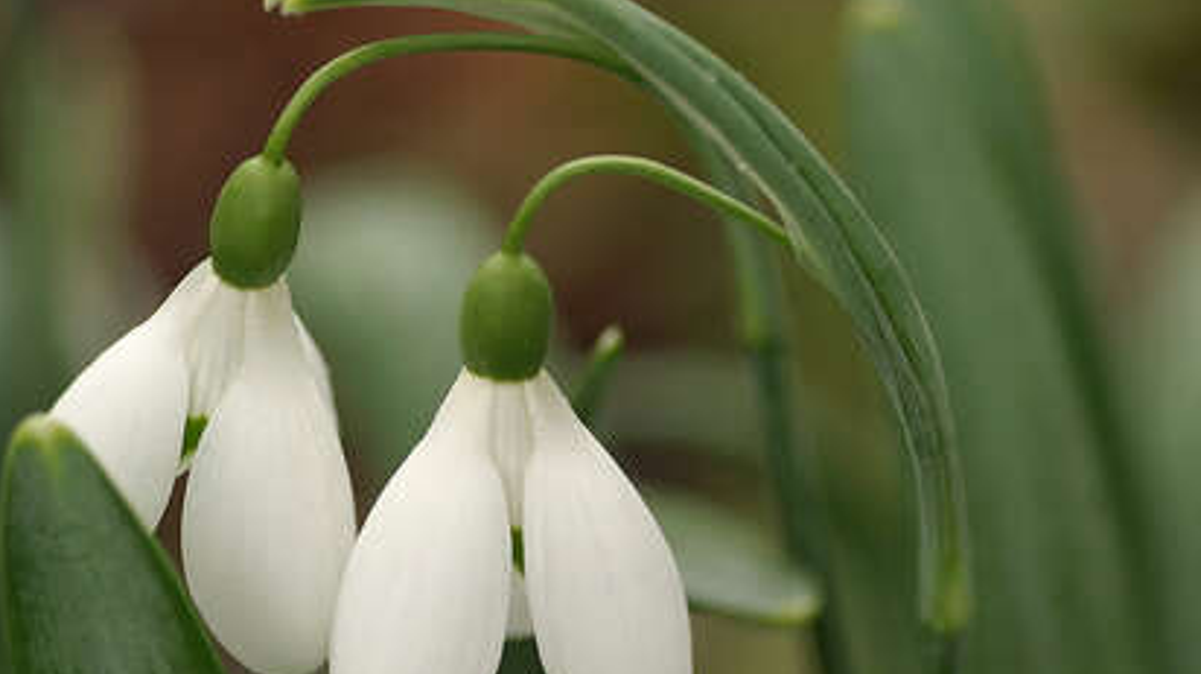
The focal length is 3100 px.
- Straight-line distance, the white petal located at (424, 596) to the flower stem located at (421, 48) in mm? A rough figure will do. Return JSON.
- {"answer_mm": 33}
- Need depth of the flower stem located at (421, 48) from the camera. [mm] A rough figure will do. Return JSON.
- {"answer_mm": 185}
- Could you work out the distance between the snowdrop flower located at (470, 564) and pixel (389, 549) in mm? A rough figure will do. Return JSON.
- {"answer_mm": 5}
- Tell me how far into the scene the white petal located at (424, 596) sits, measured from the camera. [mm] A rough figure will do. Return JSON.
- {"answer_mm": 183}
